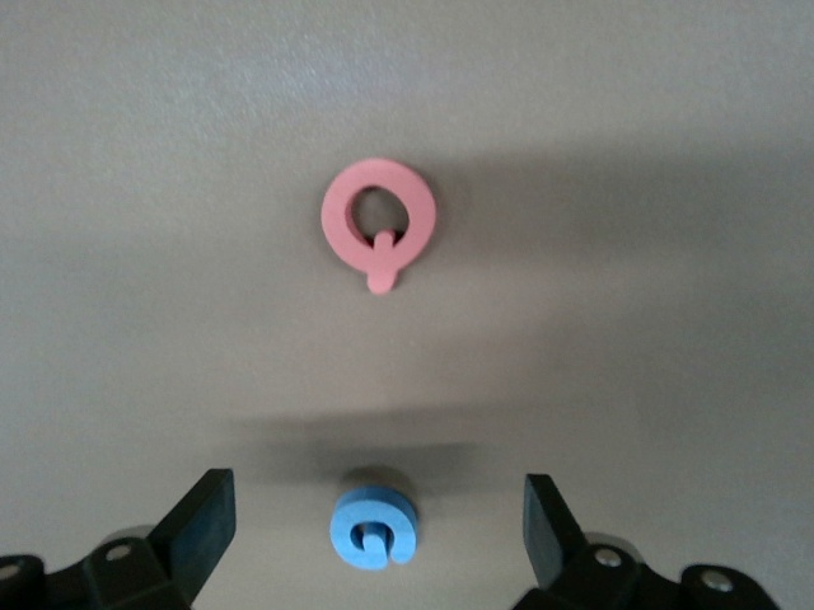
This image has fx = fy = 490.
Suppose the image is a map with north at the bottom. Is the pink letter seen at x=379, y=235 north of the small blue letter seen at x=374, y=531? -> No.
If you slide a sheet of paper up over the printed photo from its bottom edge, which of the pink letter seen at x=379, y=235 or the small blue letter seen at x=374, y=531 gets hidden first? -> The small blue letter.
